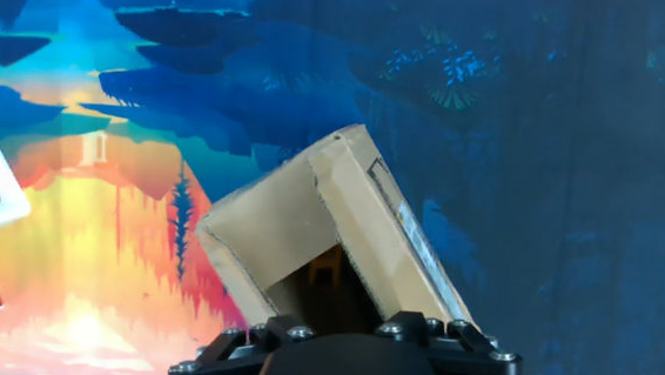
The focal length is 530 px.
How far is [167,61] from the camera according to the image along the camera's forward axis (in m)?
0.46

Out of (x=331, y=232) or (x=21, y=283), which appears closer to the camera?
(x=331, y=232)

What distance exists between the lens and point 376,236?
289 millimetres

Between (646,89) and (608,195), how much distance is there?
9.0 centimetres

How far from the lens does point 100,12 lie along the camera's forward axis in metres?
0.46

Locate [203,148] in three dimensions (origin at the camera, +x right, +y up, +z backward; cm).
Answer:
(-11.3, 3.4, -47.0)

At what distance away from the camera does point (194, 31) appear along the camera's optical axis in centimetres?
45.7

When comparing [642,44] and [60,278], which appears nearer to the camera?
[642,44]

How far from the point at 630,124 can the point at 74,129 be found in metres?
0.47

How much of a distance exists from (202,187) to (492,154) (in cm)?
25.4

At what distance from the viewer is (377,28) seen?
0.44 metres

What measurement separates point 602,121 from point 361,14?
0.22 m

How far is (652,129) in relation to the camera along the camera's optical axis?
0.42m

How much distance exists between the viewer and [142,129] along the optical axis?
0.47 metres

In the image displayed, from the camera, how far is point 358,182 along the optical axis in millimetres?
290

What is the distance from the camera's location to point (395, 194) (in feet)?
1.33

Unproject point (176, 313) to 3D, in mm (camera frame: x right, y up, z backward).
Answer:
(-143, -116, -495)

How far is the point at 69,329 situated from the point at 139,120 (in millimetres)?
210

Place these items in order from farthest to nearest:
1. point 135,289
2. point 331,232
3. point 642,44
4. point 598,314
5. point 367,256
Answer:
1. point 135,289
2. point 598,314
3. point 642,44
4. point 331,232
5. point 367,256

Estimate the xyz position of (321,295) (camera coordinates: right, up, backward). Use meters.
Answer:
(-0.009, -0.090, -0.443)

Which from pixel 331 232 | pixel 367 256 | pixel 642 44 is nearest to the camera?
pixel 367 256

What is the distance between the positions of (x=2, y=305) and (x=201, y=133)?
256mm

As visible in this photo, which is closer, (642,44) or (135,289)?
(642,44)
